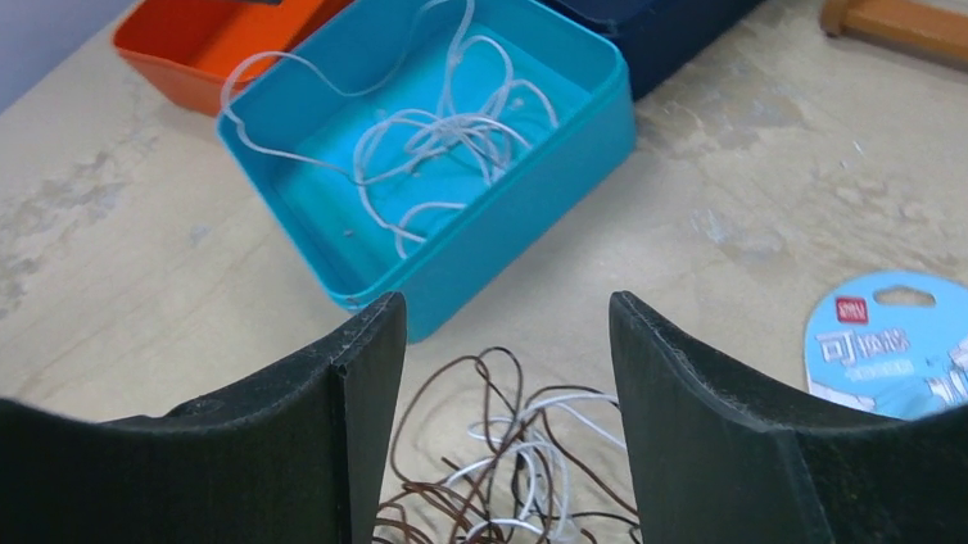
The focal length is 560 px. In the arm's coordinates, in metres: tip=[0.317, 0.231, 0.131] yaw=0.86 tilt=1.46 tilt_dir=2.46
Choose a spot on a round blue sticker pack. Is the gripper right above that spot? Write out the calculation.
Round blue sticker pack: at (904, 361)
Going straight down, the gripper lands at: (586, 417)
Offset right in the picture ≈ 0.131 m
Offset up in the picture ≈ 0.011 m
Picture right, in the arm's axes = (cos(yaw), sin(yaw)) = (cos(0.86), sin(0.86)) = (0.652, 0.758)
Picture up, in the arm's axes = (-sin(yaw), cos(yaw)) = (-0.758, 0.652)
Move = offset right * picture right + offset up * picture up = 0.131 * (0.652, 0.758) + 0.011 * (-0.758, 0.652) = (0.077, 0.106) m
Goal = tip + move = (0.317, 0.231) + (0.077, 0.106) = (0.394, 0.337) m
Length of the move = sqrt(0.077^2 + 0.106^2) = 0.131 m
Lined up (within 0.02 m)? 0.131 >= 0.02, so no
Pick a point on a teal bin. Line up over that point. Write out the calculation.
Teal bin: at (303, 119)
Going straight down, the gripper lands at: (586, 417)
Offset right in the picture ≈ -0.174 m
Offset up in the picture ≈ 0.205 m
Picture right, in the arm's axes = (cos(yaw), sin(yaw)) = (cos(0.86), sin(0.86)) = (0.652, 0.758)
Picture up, in the arm's axes = (-sin(yaw), cos(yaw)) = (-0.758, 0.652)
Move = offset right * picture right + offset up * picture up = -0.174 * (0.652, 0.758) + 0.205 * (-0.758, 0.652) = (-0.269, 0.002) m
Goal = tip + move = (0.317, 0.231) + (-0.269, 0.002) = (0.048, 0.233) m
Length of the move = sqrt((-0.269)^2 + 0.002^2) = 0.269 m
Lined up before the move (within 0.02 m)? 0.269 >= 0.02, so no
